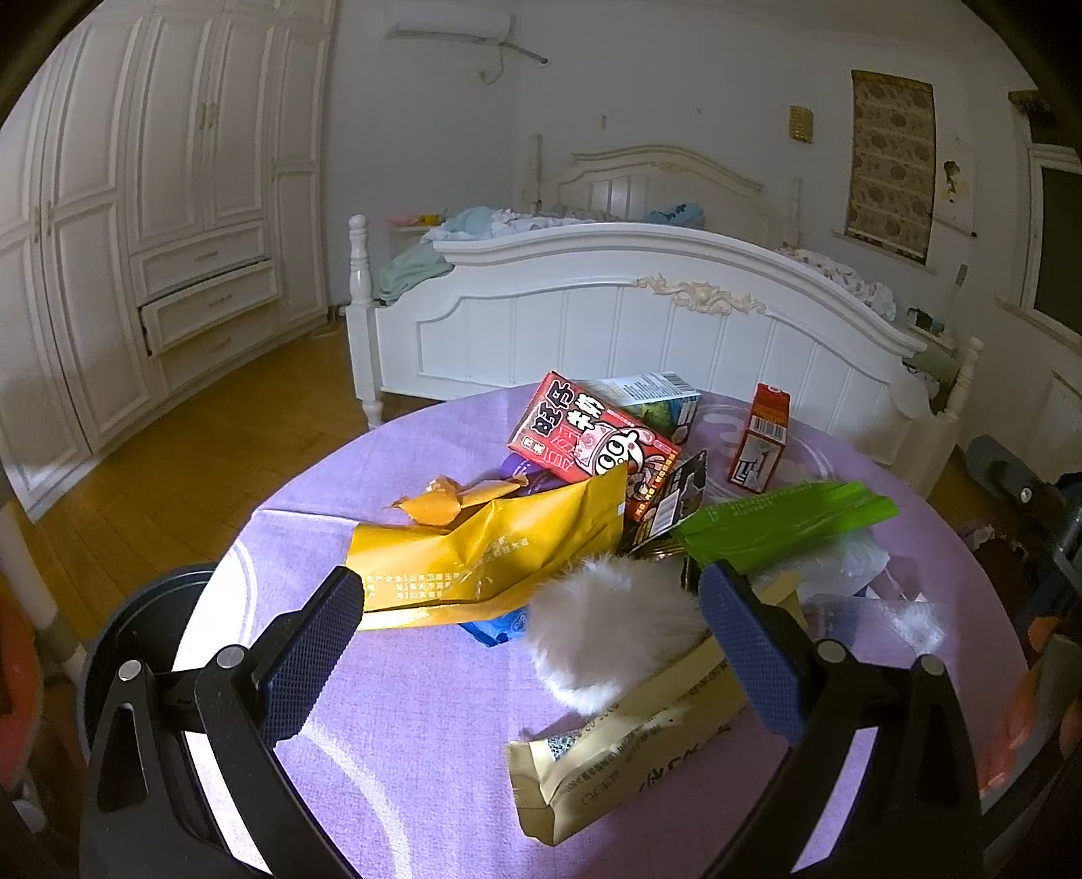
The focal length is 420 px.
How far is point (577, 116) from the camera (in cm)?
227.5
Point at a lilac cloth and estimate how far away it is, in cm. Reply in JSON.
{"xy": [396, 758], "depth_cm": 12.5}
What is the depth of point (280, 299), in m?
1.976
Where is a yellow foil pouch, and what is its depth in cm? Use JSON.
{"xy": [482, 568], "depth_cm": 18.1}
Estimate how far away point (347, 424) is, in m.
1.389
